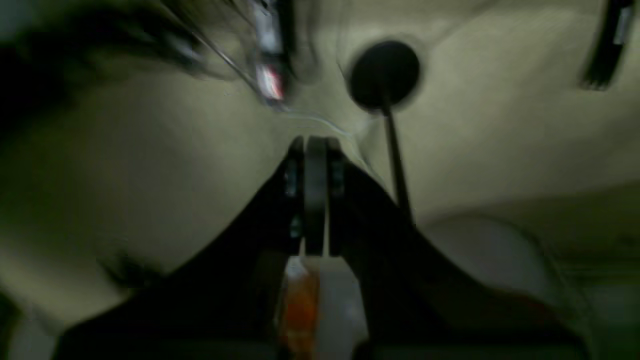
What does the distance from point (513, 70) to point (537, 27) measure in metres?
0.035

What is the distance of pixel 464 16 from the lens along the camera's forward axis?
22.2 centimetres

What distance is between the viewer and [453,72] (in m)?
0.250

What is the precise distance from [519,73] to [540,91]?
0.031 meters

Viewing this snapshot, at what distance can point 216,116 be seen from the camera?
292mm

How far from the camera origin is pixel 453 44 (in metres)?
0.235

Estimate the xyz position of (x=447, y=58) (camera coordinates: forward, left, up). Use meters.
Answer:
(0.243, -0.113, 0.108)

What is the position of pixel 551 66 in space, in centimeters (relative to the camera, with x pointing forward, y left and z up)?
(24.0, -20.4, 10.1)

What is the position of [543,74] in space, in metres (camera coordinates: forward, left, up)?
(0.245, -0.201, 0.096)

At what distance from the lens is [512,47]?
23.3 cm

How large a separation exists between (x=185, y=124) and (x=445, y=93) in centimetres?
27.1

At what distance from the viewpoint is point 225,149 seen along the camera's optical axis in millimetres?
317

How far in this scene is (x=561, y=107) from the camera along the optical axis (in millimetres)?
262

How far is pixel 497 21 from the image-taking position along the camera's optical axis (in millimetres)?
223

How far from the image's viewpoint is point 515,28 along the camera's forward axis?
225 mm
